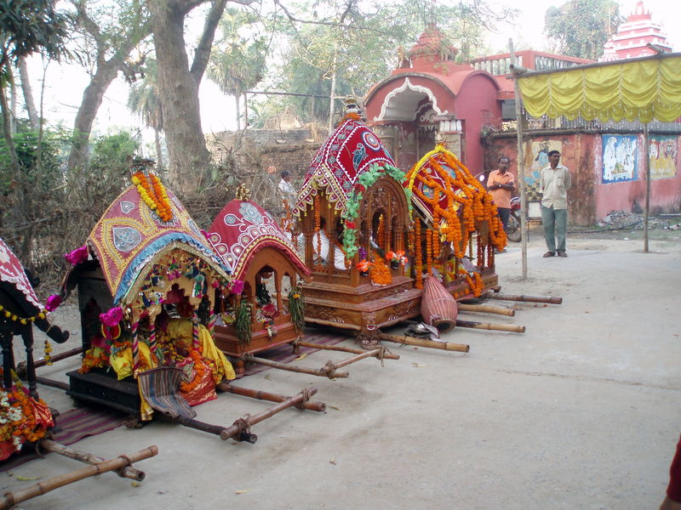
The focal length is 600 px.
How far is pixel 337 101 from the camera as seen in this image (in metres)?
33.4

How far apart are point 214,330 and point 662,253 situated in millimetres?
8811

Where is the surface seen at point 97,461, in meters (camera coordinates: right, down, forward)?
(-1.36, 1.16, 3.37)

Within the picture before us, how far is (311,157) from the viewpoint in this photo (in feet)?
55.2

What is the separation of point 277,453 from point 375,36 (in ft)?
36.5

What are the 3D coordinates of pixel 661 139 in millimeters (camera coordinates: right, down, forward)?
(9055, -3250, 16953)

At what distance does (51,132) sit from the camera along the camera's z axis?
33.2 feet

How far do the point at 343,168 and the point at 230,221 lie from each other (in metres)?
1.37

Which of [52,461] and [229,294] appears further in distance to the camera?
[229,294]

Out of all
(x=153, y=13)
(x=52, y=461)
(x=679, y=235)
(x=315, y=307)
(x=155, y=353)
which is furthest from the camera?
(x=679, y=235)

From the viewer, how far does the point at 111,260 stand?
14.0 ft

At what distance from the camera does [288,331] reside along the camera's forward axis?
19.2 ft

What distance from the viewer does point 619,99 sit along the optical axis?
857 cm

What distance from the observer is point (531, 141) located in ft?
48.6

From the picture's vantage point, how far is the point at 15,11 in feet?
19.4

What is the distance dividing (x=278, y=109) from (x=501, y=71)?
55.1 ft

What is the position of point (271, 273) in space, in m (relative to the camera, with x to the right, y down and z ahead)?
(-0.69, 0.18, 5.98)

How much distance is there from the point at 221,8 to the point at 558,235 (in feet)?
25.5

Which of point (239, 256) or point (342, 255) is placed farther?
point (342, 255)

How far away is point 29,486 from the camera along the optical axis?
3.22 meters

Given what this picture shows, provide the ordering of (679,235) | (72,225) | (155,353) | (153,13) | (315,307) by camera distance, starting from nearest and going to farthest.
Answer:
(155,353), (315,307), (72,225), (153,13), (679,235)

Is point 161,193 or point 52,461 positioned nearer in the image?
point 52,461

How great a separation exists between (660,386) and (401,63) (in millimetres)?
13291
